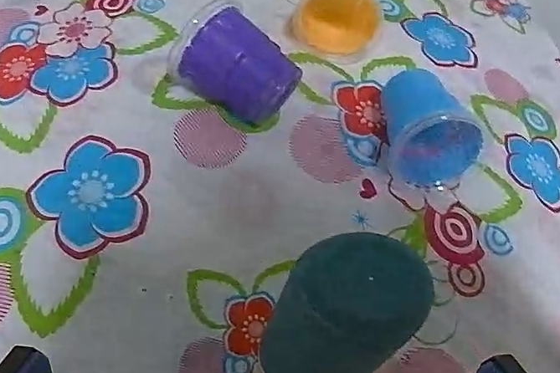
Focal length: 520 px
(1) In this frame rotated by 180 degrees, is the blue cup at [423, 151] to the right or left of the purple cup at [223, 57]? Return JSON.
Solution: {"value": "left"}
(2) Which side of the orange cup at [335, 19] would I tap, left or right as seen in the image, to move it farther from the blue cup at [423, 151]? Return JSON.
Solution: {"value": "right"}
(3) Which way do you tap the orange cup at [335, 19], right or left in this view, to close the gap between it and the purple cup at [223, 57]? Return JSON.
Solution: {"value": "left"}
